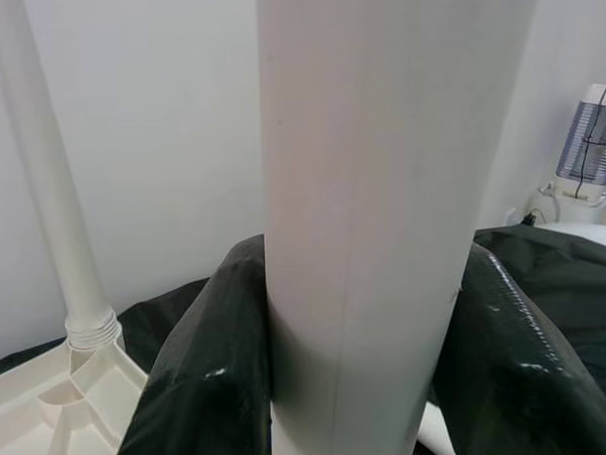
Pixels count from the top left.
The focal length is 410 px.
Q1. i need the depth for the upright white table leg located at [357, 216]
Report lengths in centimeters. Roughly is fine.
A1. ~5 cm.

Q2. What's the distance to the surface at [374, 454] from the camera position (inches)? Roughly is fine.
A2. ~3 in.

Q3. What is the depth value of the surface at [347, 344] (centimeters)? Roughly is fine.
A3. ~6 cm.

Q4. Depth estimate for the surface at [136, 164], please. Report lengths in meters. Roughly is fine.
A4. ~0.47 m.

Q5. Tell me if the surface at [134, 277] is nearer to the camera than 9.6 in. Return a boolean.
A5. False

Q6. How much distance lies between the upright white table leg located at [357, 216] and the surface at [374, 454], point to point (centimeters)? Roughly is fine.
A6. ~5 cm.

